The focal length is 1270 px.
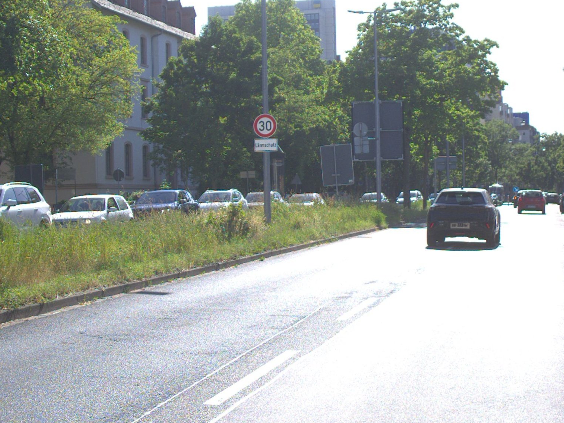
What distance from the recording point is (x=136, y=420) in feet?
27.2

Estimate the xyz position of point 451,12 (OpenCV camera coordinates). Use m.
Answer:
(8.66, -10.13, 65.08)

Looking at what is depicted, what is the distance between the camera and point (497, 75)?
65340 millimetres

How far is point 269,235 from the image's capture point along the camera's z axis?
93.4 feet

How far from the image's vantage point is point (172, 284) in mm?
19913

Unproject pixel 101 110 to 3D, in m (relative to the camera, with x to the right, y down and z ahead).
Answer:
(-8.98, -5.00, 63.19)

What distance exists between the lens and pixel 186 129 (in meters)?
70.9

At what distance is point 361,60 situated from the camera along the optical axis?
63785 mm

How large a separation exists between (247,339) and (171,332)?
1073 mm

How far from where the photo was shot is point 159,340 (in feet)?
41.6

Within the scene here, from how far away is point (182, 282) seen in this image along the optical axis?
66.9ft

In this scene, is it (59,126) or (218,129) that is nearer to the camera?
(59,126)

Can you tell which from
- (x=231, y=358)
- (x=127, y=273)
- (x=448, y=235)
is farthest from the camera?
(x=448, y=235)

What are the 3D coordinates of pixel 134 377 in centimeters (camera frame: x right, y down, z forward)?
(-120, 133, 1030)

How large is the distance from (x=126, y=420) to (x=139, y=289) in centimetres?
1002

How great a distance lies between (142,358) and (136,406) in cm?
255

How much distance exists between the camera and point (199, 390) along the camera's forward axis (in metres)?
9.60

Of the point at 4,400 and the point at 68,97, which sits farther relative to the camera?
the point at 68,97

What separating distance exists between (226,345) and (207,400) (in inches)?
122

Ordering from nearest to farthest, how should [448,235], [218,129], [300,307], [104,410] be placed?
[104,410] → [300,307] → [448,235] → [218,129]

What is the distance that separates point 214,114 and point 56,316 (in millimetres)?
56317

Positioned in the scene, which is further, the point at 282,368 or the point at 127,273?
the point at 127,273

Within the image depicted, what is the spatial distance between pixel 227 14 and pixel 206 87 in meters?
5.56
